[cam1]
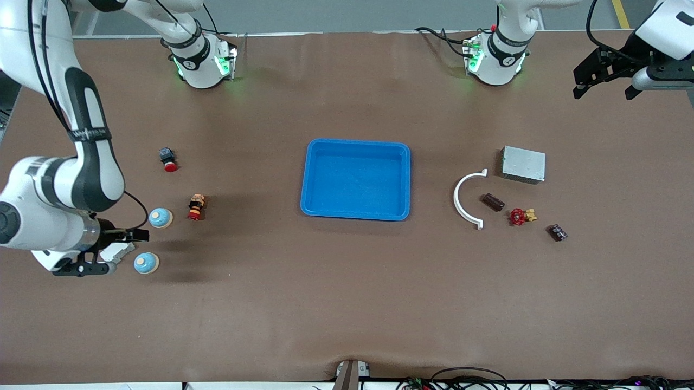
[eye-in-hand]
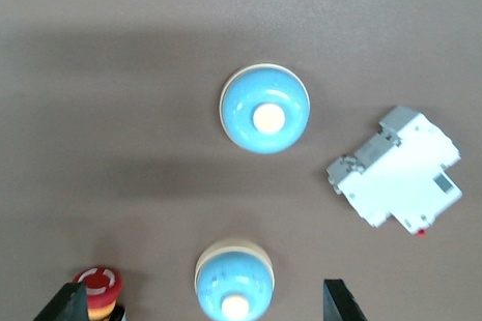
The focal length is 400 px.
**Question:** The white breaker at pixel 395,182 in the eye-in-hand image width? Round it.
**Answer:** About 3 in.

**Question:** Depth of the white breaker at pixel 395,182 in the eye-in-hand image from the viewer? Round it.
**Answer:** About 11 in.

